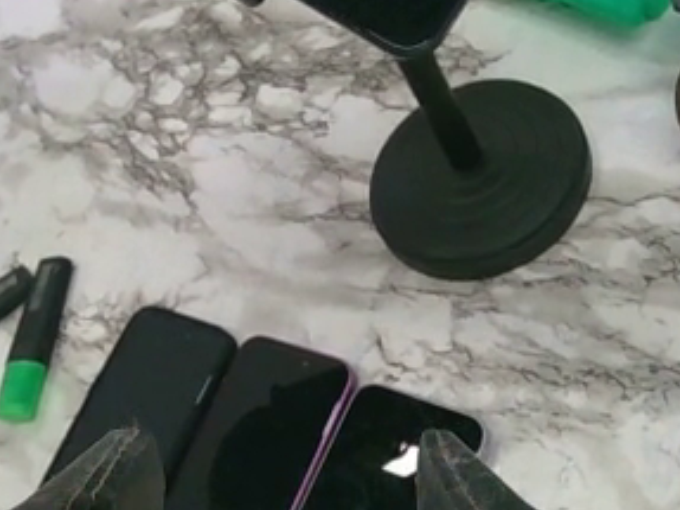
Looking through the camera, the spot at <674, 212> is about 16.8 in away.
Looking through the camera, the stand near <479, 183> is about 18.1 in away.
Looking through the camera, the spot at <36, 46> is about 28.1 in away.
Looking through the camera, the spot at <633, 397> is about 15.4 in away.
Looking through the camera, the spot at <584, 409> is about 15.7 in away.
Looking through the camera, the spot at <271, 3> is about 24.5 in away.
